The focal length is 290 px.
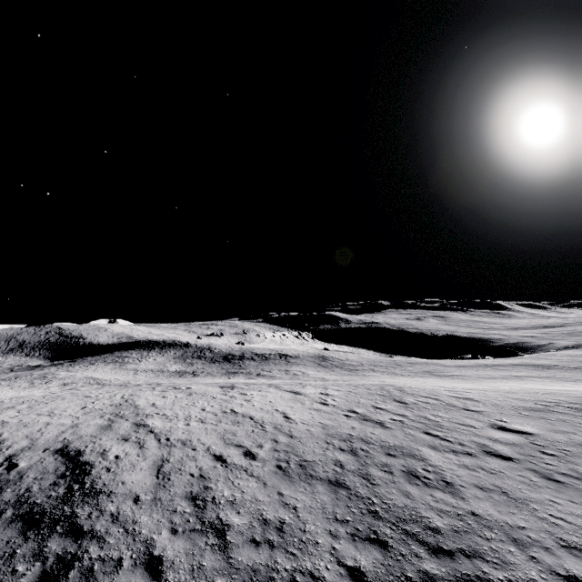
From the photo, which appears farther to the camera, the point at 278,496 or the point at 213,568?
the point at 278,496

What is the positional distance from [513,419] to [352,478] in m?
10.1

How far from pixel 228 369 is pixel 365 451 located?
4815cm

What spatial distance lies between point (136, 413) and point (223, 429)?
5.36 m

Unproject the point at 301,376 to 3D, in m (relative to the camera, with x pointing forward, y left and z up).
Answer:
(46.66, -1.68, -13.63)

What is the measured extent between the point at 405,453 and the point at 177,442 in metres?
8.51

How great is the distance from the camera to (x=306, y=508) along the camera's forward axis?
7.60 metres

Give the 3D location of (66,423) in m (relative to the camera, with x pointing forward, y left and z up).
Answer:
(12.99, 10.01, -5.91)

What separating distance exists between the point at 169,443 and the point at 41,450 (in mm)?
4424

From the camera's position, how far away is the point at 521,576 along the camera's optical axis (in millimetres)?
5648

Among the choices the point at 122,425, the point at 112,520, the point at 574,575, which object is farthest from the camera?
the point at 122,425

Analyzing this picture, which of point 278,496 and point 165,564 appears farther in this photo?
point 278,496

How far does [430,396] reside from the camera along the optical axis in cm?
1877

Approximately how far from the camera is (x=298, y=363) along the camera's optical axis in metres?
59.2

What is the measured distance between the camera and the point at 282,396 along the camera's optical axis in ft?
59.3

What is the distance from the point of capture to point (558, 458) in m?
10.0

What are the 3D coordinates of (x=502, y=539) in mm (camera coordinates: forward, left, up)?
(6547, -4757, -5596)

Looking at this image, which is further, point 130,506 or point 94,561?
point 130,506

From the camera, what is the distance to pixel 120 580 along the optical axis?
223 inches

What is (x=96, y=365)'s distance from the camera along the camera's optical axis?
193 feet

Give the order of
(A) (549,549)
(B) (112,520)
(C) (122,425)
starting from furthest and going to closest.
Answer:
1. (C) (122,425)
2. (B) (112,520)
3. (A) (549,549)

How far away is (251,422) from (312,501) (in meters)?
5.96

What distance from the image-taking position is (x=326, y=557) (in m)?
6.12
